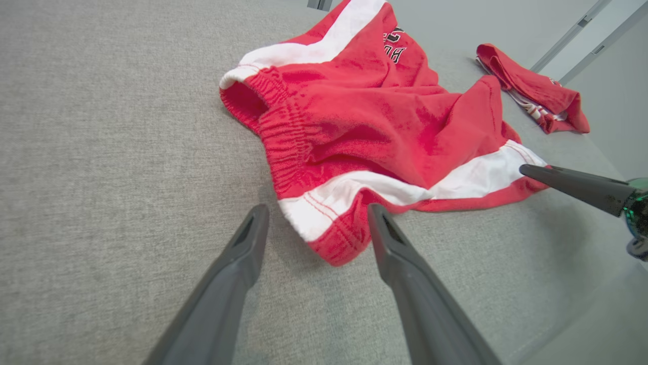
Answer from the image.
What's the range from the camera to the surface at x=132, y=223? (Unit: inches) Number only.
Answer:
4.8
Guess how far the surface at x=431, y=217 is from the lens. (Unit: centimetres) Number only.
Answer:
19.3
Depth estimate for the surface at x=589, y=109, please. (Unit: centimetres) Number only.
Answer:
89.4
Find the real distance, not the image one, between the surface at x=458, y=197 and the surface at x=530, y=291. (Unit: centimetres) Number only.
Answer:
10.1
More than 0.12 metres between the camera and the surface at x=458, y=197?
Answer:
yes
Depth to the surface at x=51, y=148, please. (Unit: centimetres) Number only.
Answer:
12.8
